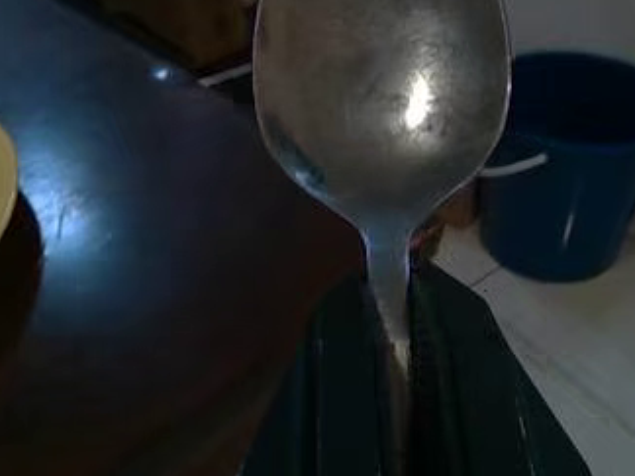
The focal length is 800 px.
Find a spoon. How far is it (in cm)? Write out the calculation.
Location: (383, 49)
Edge pixels: (277, 161), (487, 161)
Size in pixels = 487 − 277 = 210 px
Real size ≈ 3.3 cm
Depth = focal length × real size / size in pixels = 800 × 3.3 / 210 = 12.6 cm
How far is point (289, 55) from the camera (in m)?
0.13
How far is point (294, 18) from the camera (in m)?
0.13
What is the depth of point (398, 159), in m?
0.12
